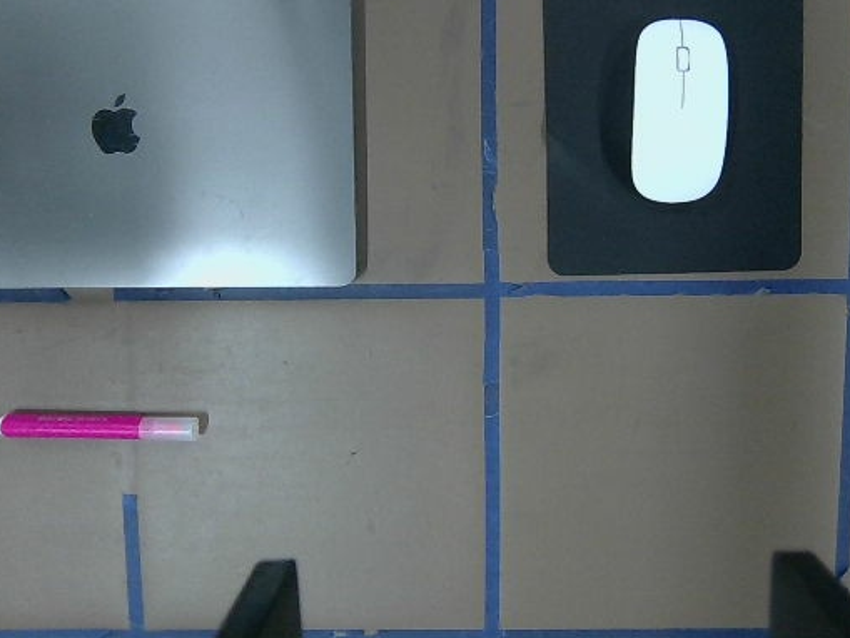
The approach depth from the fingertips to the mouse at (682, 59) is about 33.8 centimeters.
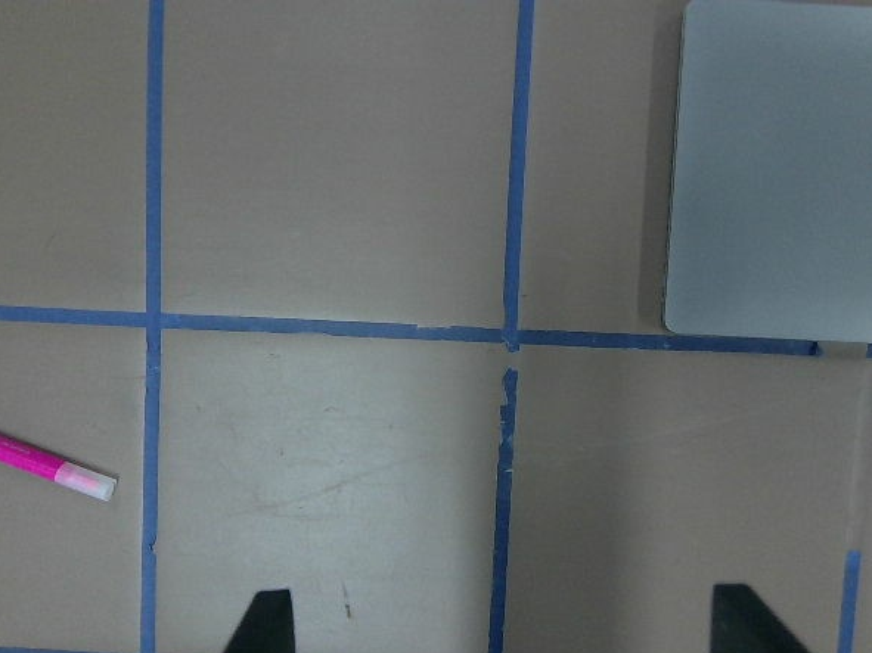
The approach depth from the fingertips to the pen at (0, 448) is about 29.3 centimeters.
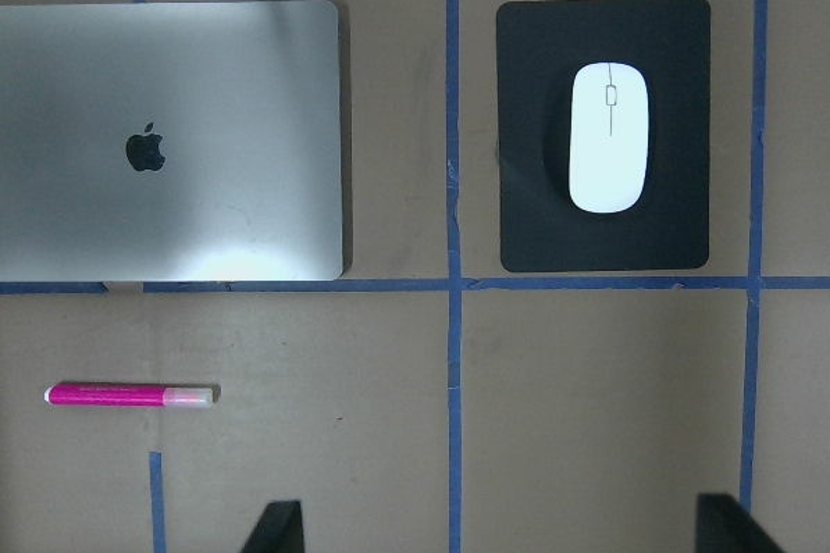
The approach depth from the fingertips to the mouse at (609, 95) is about 34.4 centimeters.
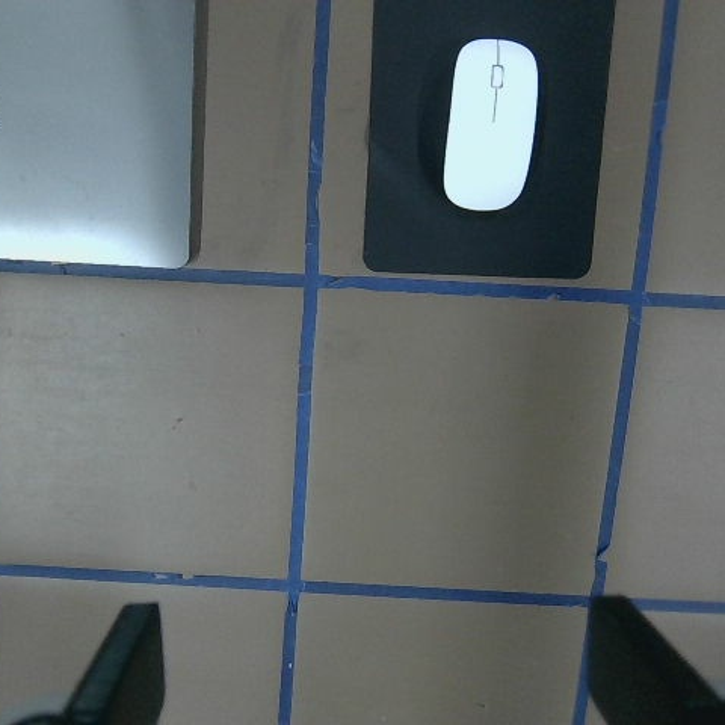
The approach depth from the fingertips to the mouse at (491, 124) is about 33.5 centimeters.
